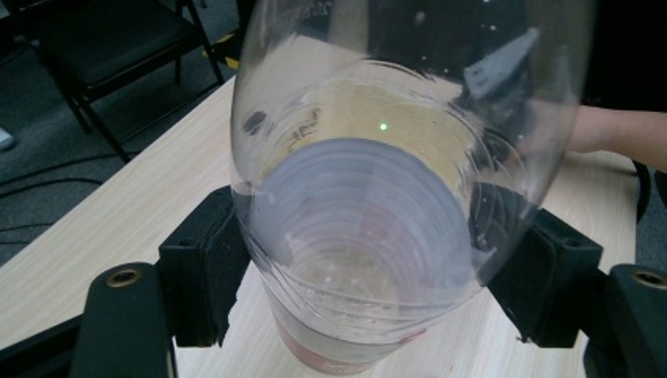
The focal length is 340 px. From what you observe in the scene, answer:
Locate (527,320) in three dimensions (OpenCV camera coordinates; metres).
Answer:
(0.045, 0.030, 0.078)

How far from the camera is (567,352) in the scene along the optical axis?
0.323 meters

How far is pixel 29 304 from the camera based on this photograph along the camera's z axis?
346 mm

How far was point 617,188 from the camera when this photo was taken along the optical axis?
440mm

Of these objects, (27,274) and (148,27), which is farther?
(148,27)

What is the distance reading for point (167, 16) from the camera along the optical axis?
109.5cm

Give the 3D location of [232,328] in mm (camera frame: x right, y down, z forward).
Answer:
(-100, 137, 334)

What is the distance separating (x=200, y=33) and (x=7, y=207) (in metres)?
0.899

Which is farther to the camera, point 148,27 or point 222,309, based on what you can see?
point 148,27

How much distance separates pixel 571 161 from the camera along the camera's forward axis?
0.467m

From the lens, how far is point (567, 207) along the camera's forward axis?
0.423 metres

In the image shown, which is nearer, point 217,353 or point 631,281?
point 631,281

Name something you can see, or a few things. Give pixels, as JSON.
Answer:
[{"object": "bottle", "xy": [378, 229]}]

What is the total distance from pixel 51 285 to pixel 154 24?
974mm

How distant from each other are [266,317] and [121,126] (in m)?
1.341

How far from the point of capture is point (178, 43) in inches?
41.26

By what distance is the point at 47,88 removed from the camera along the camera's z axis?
1527mm

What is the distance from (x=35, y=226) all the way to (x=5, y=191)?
0.220 meters
